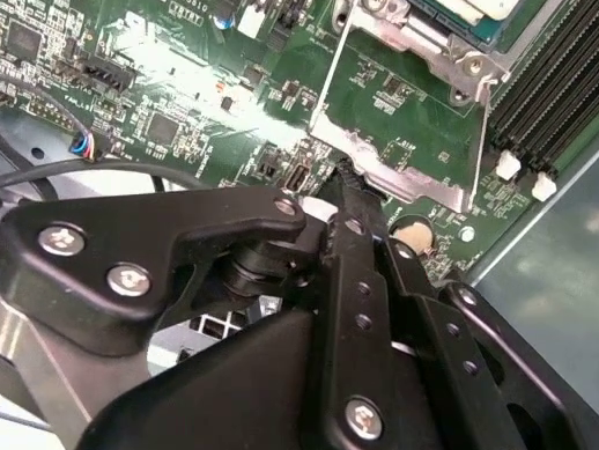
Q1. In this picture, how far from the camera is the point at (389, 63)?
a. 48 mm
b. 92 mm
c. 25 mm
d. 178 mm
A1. d

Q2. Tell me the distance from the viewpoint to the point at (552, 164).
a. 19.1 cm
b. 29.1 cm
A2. a

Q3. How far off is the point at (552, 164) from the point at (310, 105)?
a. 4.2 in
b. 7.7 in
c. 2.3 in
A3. a

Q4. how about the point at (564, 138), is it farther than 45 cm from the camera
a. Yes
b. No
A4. b

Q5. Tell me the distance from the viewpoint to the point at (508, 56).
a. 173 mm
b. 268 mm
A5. a

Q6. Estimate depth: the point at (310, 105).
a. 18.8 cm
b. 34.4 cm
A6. a

